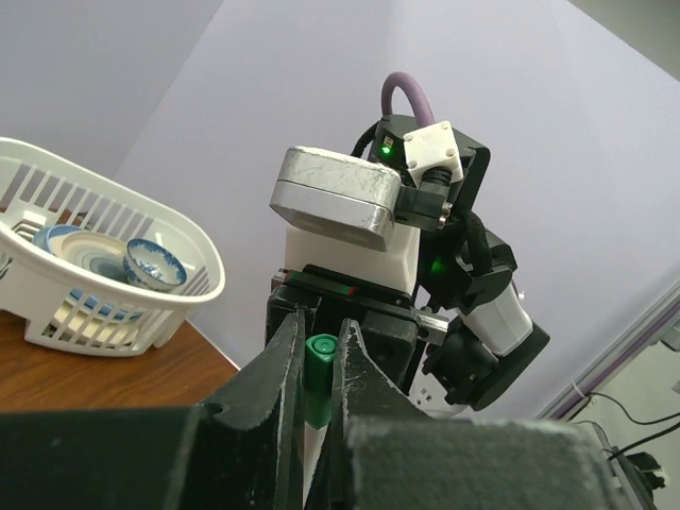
The 3D distance between the spot at <20, 291> and the spot at <249, 270> comes to 17 inches.
The camera sees the spot at <20, 291> at a depth of 21 inches.
In this image, the depth of the spot at <249, 270> is roughly 36 inches.
Measured from the camera, the spot at <105, 321> is 23 inches away.
The camera is separated from the spot at <577, 393> by 28 inches.
